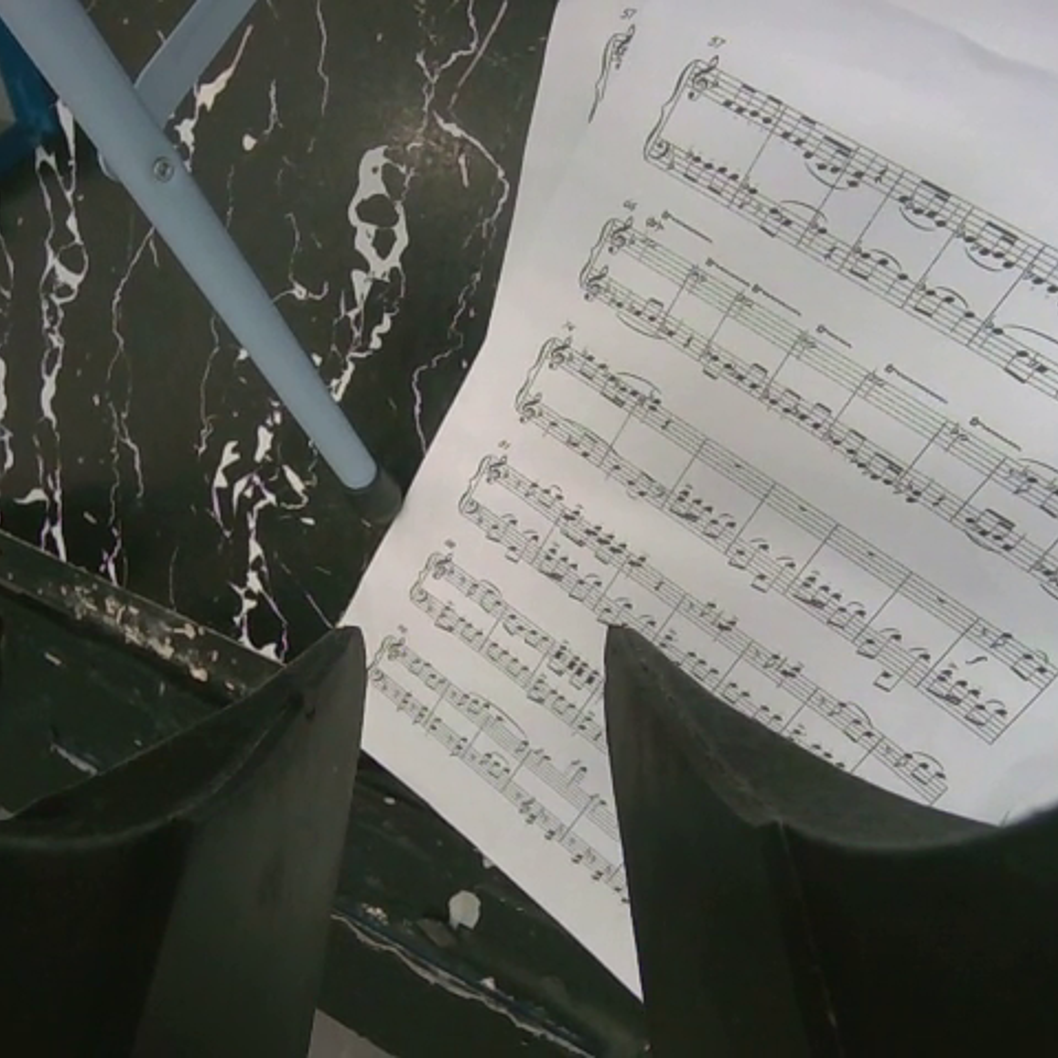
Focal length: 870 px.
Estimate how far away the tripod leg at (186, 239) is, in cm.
19.5
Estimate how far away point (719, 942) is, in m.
0.075
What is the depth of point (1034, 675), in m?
0.235
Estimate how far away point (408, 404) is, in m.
0.307
